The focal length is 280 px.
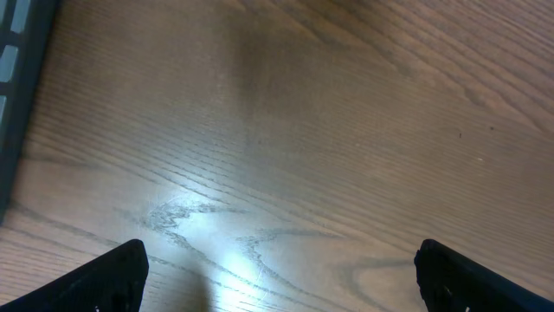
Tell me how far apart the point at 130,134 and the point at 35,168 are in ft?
0.300

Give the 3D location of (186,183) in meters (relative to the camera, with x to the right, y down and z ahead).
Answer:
(-0.091, 0.026, 0.276)

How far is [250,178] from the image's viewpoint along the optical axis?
0.283 m

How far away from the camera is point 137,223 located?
0.905 feet

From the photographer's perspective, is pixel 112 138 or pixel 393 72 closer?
pixel 112 138

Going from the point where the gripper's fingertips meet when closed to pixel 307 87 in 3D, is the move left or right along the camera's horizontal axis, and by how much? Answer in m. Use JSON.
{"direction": "right", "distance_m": 0.029}

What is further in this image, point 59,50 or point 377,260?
point 377,260

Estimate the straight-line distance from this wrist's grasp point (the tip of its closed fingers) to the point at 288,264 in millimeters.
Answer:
223

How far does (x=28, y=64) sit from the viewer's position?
230mm

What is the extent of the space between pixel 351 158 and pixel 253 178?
0.342 ft

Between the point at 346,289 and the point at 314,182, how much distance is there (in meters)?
0.132

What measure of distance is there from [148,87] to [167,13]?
69mm

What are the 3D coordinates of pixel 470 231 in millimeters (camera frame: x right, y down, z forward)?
(222, 87, 323)

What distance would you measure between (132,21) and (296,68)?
6.04 inches

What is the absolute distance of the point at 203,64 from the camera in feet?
0.857

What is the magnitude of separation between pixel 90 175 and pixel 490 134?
0.417m

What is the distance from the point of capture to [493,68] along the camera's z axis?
297mm

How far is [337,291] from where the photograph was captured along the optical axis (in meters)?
0.314

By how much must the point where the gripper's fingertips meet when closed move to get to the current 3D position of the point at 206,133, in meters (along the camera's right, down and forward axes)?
(-0.069, -0.056, 0.176)

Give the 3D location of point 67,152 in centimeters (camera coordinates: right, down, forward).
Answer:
(-19.6, -0.4, 25.8)

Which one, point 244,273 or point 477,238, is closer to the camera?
point 244,273

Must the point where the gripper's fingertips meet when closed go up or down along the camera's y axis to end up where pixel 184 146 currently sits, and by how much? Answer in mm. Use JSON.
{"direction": "up", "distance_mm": 44}

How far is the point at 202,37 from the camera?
0.257 metres

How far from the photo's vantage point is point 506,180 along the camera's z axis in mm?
319

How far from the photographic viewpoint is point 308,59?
0.272 m
